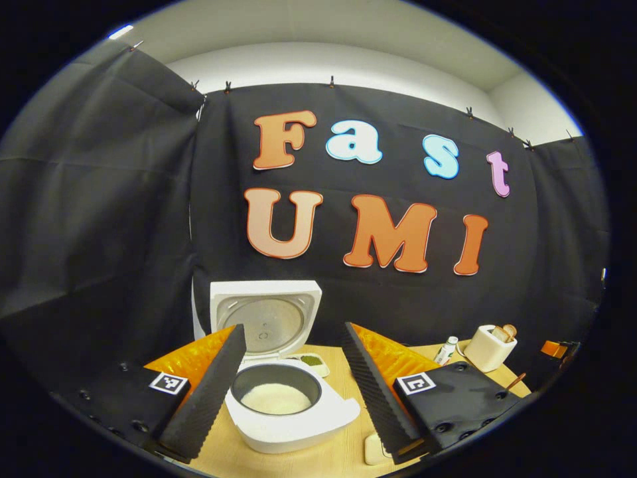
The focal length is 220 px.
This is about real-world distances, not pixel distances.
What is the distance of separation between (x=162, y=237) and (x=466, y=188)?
51.84 inches

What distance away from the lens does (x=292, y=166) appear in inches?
31.82

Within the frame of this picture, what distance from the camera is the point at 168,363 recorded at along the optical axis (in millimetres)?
73

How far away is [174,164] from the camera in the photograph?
0.69m

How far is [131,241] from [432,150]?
1248 mm

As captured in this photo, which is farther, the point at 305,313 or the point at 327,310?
the point at 327,310

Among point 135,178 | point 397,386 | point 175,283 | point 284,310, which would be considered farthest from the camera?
point 175,283

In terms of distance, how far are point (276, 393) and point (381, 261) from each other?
2.102 ft

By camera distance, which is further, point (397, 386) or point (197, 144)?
point (197, 144)

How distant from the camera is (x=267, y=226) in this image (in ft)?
2.77

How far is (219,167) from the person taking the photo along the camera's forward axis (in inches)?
32.91

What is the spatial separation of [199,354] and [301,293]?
329 millimetres

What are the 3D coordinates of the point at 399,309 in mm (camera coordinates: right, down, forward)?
(356, 338, 827)

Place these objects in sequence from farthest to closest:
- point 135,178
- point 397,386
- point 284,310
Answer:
point 135,178 > point 284,310 > point 397,386

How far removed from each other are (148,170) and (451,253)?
4.165ft

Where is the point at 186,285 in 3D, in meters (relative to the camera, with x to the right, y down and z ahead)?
(-0.601, 0.246, 0.814)

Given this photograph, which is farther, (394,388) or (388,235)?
(388,235)

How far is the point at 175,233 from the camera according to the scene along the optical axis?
2.460 ft

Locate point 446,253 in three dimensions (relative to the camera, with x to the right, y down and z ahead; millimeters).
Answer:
(553, 67, 794)

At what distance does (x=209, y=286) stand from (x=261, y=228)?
16.46 inches

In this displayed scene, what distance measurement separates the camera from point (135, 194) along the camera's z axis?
50.6 cm

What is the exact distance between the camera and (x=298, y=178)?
31.90 inches

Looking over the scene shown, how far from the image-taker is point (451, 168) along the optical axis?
30.06 inches
